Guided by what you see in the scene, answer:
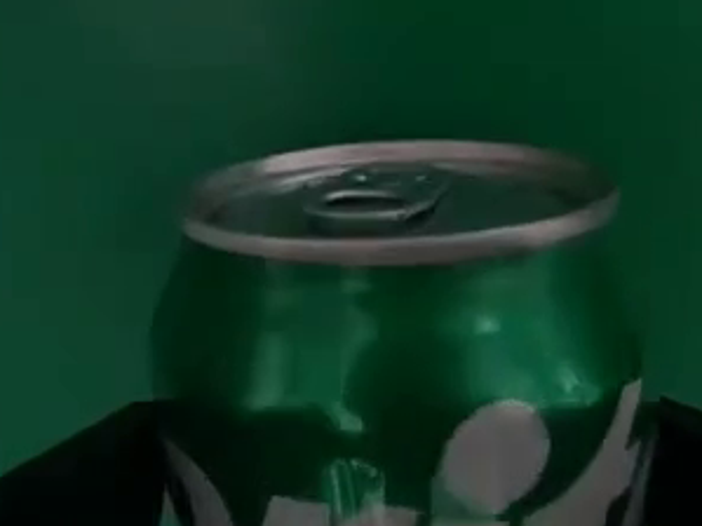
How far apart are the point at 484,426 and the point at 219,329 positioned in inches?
1.24

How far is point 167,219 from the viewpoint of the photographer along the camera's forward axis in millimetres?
127

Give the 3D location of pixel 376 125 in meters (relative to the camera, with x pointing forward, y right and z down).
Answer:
(0.121, 0.004, -0.021)

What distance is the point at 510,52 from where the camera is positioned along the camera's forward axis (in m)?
0.117

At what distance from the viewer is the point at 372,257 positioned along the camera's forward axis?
0.082 metres

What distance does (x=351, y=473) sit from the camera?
8.1 cm

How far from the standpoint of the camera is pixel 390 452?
0.264 ft

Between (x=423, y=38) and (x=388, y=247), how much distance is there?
0.158 ft

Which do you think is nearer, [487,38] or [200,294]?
[200,294]

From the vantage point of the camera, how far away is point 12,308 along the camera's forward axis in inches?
5.22

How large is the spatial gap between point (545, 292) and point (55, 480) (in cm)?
5.6

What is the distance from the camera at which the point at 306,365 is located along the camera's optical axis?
0.269 feet

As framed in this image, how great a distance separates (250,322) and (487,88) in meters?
0.057

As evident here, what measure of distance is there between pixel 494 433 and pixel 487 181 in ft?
0.142

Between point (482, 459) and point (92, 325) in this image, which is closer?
point (482, 459)

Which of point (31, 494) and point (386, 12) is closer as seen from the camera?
point (31, 494)

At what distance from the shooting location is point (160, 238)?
128mm

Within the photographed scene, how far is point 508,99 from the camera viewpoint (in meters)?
0.120

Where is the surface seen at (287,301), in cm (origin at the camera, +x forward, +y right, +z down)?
(8.3, -0.7, 0.4)

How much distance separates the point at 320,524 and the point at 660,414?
0.155 feet

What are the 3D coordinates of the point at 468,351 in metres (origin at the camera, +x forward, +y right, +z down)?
(0.082, 0.012, 0.009)
